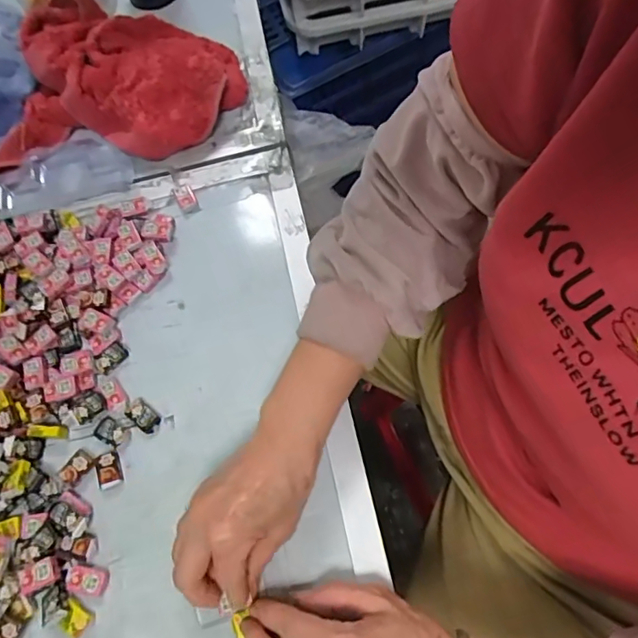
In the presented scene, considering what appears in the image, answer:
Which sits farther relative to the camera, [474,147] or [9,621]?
[9,621]

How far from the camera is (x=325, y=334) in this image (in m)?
0.355

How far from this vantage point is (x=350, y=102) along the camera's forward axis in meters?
0.916

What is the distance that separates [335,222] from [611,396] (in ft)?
0.747

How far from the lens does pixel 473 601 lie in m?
0.424

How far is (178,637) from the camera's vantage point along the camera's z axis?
0.369 meters

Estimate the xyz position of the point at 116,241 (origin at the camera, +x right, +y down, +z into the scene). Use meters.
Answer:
(-0.188, -0.072, 0.477)

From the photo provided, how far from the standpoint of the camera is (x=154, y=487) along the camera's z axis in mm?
406

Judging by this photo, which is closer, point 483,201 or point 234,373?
point 483,201

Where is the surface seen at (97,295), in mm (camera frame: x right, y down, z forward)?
(-193, -21, 449)

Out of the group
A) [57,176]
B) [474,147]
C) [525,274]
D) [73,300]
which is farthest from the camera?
[57,176]

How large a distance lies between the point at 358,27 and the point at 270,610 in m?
0.795

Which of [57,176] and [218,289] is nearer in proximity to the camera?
[218,289]

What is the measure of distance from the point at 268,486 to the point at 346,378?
8.8 centimetres

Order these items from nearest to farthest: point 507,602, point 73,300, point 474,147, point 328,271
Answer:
point 474,147
point 328,271
point 507,602
point 73,300

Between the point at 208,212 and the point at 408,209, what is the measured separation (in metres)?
0.217

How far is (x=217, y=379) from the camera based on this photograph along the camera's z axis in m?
0.431

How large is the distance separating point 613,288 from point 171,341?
1.123ft

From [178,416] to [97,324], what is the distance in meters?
0.107

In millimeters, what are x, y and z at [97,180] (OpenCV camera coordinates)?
(-220, -138, 508)

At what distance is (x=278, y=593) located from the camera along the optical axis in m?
0.371

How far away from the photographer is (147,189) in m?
0.502

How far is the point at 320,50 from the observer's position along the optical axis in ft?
2.718
